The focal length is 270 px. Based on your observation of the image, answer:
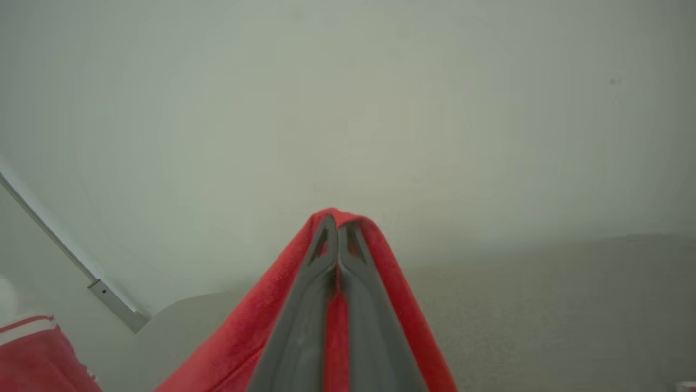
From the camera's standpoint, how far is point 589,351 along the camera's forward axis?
10.75 inches

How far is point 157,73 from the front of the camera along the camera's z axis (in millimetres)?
537

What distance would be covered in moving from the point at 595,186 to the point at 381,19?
18.23 inches

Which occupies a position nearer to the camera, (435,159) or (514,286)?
(514,286)

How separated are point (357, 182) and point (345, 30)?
27.3 cm

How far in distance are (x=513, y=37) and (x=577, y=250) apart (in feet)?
1.369

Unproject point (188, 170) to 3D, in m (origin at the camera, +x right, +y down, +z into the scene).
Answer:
(-0.357, -0.052, 0.599)

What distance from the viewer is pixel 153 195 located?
648 mm

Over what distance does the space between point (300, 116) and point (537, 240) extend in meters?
0.530

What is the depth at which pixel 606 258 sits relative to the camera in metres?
0.381

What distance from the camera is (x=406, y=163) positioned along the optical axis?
51.7 cm

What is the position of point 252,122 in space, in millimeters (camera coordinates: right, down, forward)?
(-194, -145, 549)

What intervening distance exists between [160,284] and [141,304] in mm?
172

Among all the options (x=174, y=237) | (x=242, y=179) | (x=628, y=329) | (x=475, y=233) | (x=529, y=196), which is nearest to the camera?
(x=628, y=329)

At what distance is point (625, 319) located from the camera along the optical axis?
0.290 metres

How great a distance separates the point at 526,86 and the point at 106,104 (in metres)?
0.849

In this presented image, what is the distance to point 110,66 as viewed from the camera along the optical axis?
546 millimetres

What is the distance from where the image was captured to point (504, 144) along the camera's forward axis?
1.514 ft

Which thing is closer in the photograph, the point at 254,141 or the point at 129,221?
the point at 254,141

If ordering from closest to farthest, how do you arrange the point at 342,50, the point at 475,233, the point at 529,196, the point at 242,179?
the point at 342,50 → the point at 529,196 → the point at 475,233 → the point at 242,179

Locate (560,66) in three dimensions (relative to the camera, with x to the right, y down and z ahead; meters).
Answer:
(0.319, -0.190, 0.392)

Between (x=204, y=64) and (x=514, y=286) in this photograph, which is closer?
(x=514, y=286)

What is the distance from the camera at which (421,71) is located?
43.8cm
